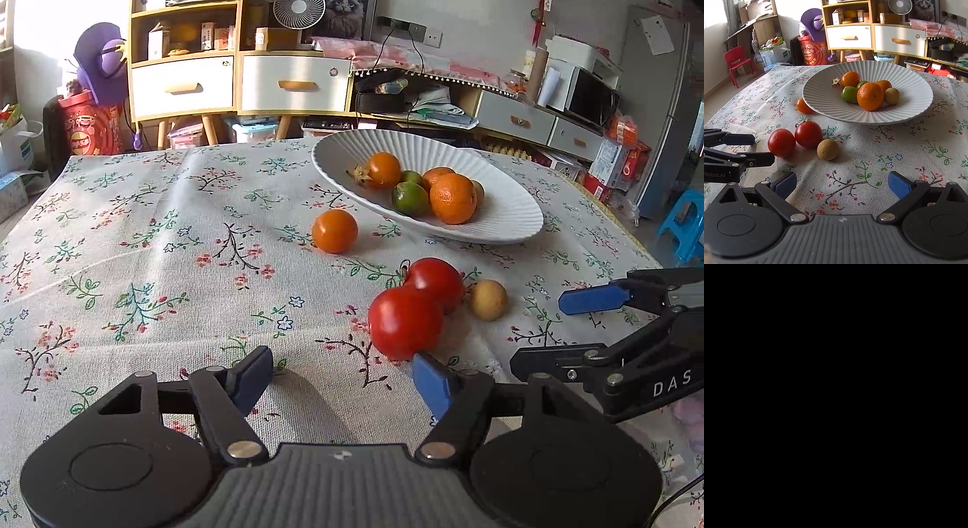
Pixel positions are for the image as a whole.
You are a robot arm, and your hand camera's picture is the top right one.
The width of the tan round fruit located at column 828, row 150 is 1.0 in.
Of the tan round fruit located at column 828, row 150 and the white ribbed plate located at column 914, row 105, the camera is closer to the tan round fruit.
distance from the tan round fruit located at column 828, row 150 to the white ribbed plate located at column 914, row 105 is roughly 5.2 in
